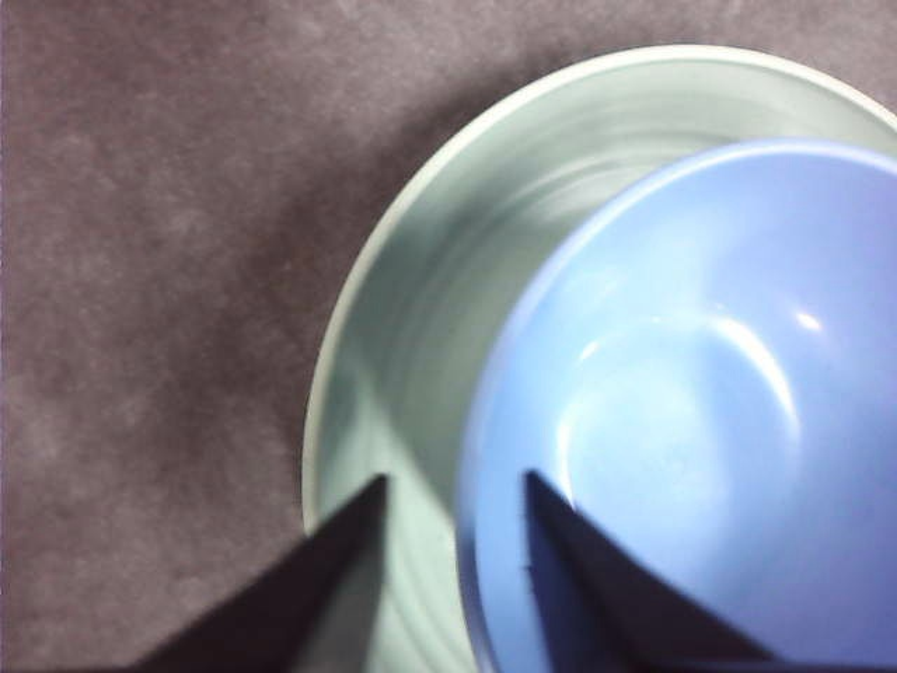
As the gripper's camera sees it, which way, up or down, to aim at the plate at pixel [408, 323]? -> up
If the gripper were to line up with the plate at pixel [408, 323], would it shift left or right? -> left
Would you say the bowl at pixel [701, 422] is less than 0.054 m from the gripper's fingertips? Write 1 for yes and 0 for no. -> 0
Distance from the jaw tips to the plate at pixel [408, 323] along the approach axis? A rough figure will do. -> 0.04 m
